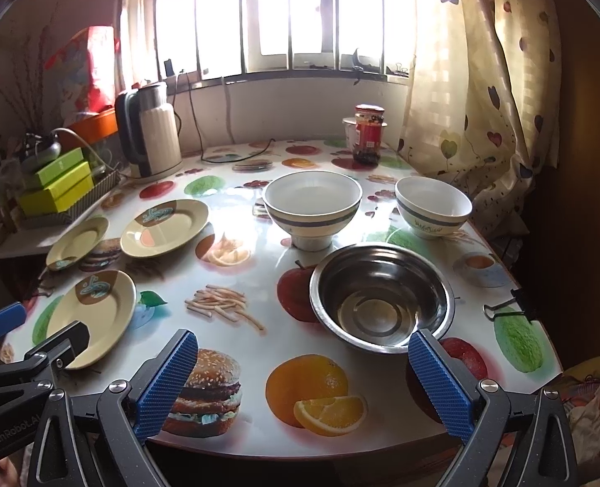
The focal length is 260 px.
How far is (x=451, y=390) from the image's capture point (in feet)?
0.21

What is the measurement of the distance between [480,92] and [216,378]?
0.84 meters

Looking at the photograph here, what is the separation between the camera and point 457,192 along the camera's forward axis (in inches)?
12.60

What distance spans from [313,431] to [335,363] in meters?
0.06

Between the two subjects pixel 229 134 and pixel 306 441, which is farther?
pixel 229 134

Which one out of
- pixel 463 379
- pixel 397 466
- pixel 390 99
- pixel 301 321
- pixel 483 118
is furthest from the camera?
pixel 390 99

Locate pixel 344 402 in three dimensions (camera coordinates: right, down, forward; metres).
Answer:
(0.034, 0.120, 0.164)

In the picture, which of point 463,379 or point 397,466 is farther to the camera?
point 397,466

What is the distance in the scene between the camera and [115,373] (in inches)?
6.82

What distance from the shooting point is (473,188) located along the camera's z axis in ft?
1.84

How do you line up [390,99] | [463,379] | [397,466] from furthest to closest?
1. [390,99]
2. [397,466]
3. [463,379]

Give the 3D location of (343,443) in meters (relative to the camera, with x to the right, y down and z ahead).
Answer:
(0.031, 0.141, 0.138)

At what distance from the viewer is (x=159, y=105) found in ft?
1.56

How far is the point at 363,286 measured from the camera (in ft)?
0.81

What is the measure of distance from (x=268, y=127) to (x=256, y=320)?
0.66 meters

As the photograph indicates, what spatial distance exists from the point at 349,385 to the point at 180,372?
0.14 metres

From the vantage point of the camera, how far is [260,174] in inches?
20.17

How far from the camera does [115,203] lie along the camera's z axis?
1.501 ft

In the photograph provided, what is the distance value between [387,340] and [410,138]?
0.63 metres

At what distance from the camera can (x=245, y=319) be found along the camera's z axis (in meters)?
0.23

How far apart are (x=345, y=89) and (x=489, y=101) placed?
0.43m

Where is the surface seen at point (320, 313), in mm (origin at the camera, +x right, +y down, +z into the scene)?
(16, 54, 194)
